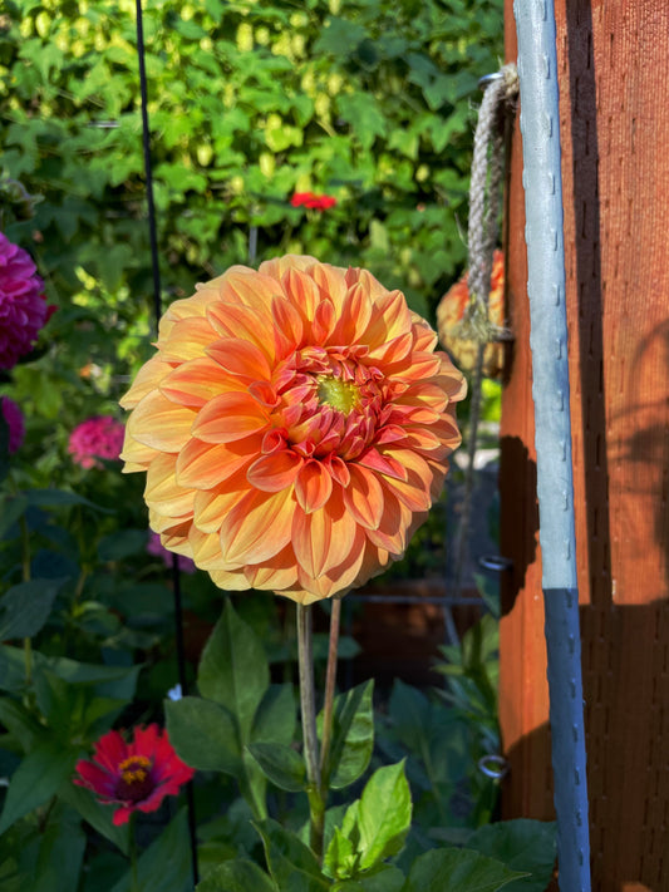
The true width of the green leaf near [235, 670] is 3.8 cm.
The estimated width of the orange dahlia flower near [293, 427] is 13.7 cm.
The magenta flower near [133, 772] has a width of 6.7 cm.
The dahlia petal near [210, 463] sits 47.0 cm from the camera.
